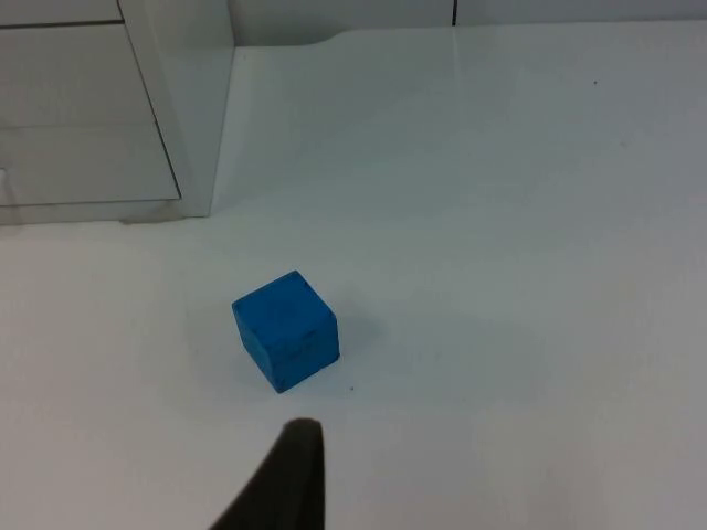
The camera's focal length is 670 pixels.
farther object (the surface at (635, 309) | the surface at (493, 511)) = surface at (635, 309)
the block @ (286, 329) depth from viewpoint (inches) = 16.4
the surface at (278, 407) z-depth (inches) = 17.2
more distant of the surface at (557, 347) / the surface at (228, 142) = surface at (228, 142)
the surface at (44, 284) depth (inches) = 20.2
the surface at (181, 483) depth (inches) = 16.1
